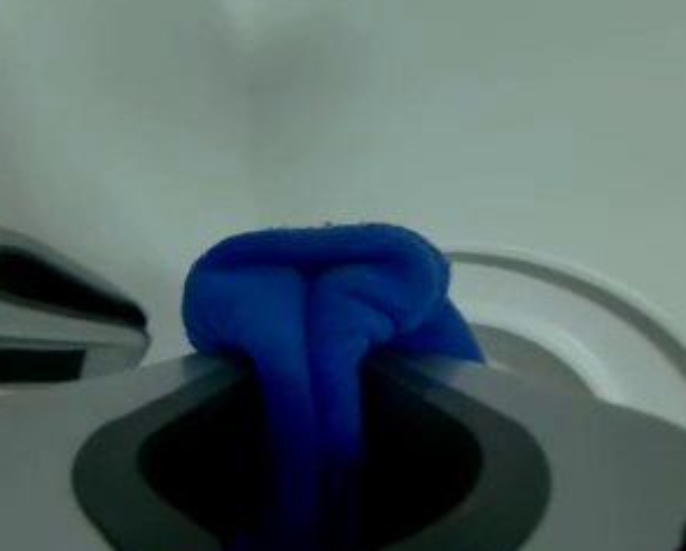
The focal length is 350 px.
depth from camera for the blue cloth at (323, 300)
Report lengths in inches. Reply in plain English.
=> Seen from the camera, the blue cloth at (323, 300) lies at a depth of 4.1 in.
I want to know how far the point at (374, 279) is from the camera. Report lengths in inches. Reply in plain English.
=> Looking through the camera, the point at (374, 279) is about 4.1 in away.
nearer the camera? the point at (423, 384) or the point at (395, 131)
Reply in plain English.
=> Out of the point at (423, 384) and the point at (395, 131), closest to the camera is the point at (423, 384).
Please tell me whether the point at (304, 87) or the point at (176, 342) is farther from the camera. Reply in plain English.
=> Of the point at (304, 87) and the point at (176, 342), the more distant from the viewpoint is the point at (176, 342).
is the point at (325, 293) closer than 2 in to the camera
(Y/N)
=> N
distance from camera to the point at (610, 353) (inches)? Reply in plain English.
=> From where the picture was taken, the point at (610, 353) is about 6.0 in away.
